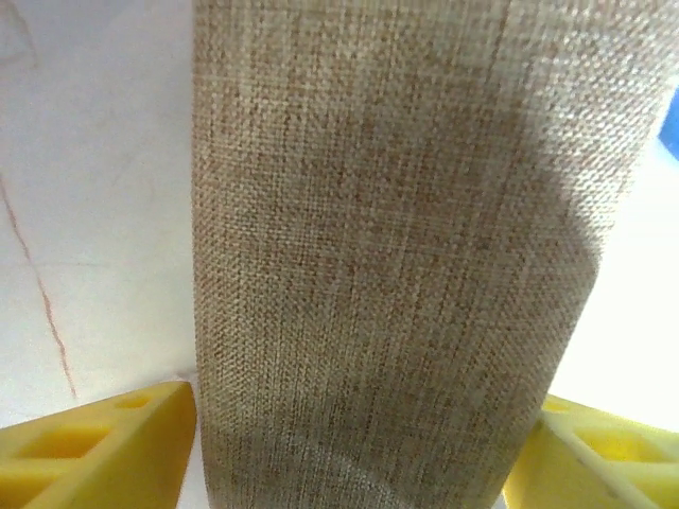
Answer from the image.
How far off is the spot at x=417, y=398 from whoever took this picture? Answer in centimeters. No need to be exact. 7 cm
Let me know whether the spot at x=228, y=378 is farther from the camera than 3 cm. yes
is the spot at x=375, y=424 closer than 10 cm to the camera yes
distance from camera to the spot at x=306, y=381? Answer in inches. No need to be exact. 3 in
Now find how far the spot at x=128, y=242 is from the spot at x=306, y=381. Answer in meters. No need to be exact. 0.05 m
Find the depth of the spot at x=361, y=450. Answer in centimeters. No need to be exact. 8 cm
